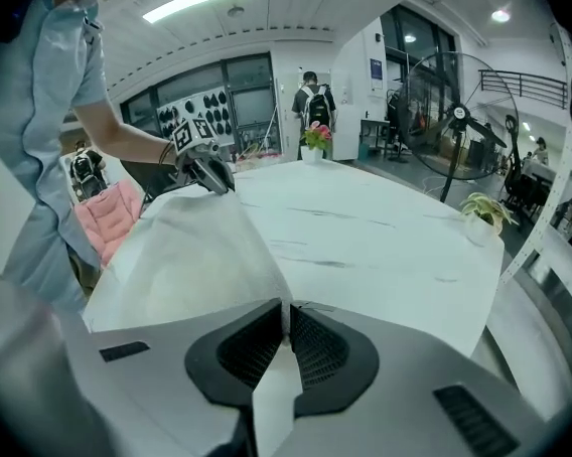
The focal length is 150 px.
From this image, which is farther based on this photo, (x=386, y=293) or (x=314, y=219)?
(x=314, y=219)

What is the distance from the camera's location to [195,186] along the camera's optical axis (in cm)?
48.1

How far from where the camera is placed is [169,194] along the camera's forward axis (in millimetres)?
461

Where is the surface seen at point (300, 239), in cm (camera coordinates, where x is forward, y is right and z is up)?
(21.1, 2.0, -1.5)

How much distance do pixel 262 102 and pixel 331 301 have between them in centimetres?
358.7

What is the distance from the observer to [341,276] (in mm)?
154

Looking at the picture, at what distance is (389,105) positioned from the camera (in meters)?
2.370

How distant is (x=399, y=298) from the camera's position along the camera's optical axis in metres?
0.121

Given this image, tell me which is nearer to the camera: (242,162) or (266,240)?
(266,240)

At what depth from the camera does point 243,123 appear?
8.889ft

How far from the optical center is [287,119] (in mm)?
2200

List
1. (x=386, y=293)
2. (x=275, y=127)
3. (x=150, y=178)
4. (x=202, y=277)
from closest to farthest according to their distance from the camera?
(x=386, y=293)
(x=202, y=277)
(x=150, y=178)
(x=275, y=127)

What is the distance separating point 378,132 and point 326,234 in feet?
12.562

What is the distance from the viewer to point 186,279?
0.159 metres

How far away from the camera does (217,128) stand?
269.2 centimetres

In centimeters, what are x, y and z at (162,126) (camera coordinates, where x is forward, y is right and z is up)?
(236.2, -267.2, 220.0)

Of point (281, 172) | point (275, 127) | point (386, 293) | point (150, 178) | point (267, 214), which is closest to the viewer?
point (386, 293)

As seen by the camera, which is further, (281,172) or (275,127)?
(275,127)

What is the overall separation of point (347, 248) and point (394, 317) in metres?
0.098

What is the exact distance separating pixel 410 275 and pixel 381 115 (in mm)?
3953

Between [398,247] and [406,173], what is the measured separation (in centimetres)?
254.2

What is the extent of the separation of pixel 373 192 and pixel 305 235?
0.219 metres

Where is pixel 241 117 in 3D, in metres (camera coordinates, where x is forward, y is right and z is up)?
(2.638, -0.925, 2.287)
